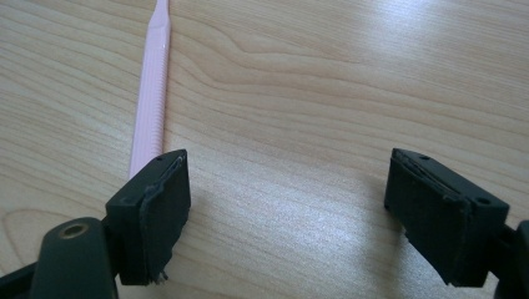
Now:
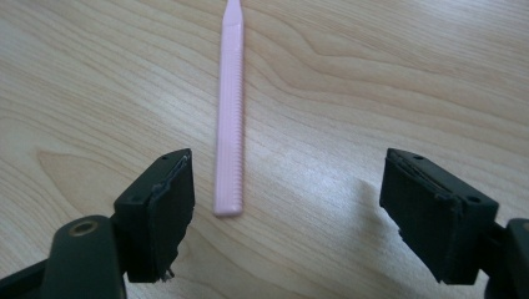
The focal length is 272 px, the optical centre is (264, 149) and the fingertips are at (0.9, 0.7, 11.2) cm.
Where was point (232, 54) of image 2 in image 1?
[155, 52]
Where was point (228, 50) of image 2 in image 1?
[152, 49]
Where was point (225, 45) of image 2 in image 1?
[148, 45]
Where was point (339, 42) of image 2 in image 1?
[265, 41]
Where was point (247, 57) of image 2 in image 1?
[173, 58]
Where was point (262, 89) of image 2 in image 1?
[188, 85]
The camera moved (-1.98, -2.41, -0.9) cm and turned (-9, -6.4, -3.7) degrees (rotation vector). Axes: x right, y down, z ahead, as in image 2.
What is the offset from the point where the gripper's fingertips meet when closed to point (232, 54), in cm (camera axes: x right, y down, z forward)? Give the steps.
In image 1: (155, 52)
Lens distortion: small
With the camera's turn undone = (155, 52) rotated by (9, 6.4, 3.7) degrees = (190, -1)
Shift in y = -1 - 54 = -55 px
Pixels from centre = -1 - 149 = -150 px
Depth = (focal length · move down - pixels from centre · move ahead) / shift = (272 · (-2.41) - (-150) · (-0.9)) / (-55) = (-655.52 - 135) / (-55) = -790.52 / (-55) = 14.4 cm
Right of the camera = (x - centre x) · depth / focal length = (232 - 264) · 14.4 / 272 = -1.7 cm
Down from the camera = (y - centre y) · depth / focal length = (54 - 149) · 14.4 / 272 = -5.0 cm
From the fingertips = (right, down, depth) - fingertips = (-1.7, -5.0, 14.4) - (0.9, 0.7, 11.2) = (-2.6, -5.7, 3.2) cm
Would the fingertips close on that exact spot? no
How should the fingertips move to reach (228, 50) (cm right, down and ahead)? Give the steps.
In image 1: (152, 49)
Lens distortion: small
With the camera's turn undone = (152, 49) rotated by (9, 6.4, 3.7) degrees = (187, -4)
Shift in y = -4 - 50 = -54 px
Pixels from centre = -4 - 149 = -153 px
Depth = (focal length · move down - pixels from centre · move ahead) / shift = (272 · (-2.41) - (-153) · (-0.9)) / (-54) = (-655.52 - 137.7) / (-54) = -793.22 / (-54) = 14.7 cm
Right of the camera = (x - centre x) · depth / focal length = (228 - 264) · 14.7 / 272 = -1.9 cm
Down from the camera = (y - centre y) · depth / focal length = (50 - 149) · 14.7 / 272 = -5.4 cm
From the fingertips = (right, down, depth) - fingertips = (-1.9, -5.4, 14.7) - (0.9, 0.7, 11.2) = (-2.8, -6.1, 3.5) cm
Would the fingertips close on that exact spot? no
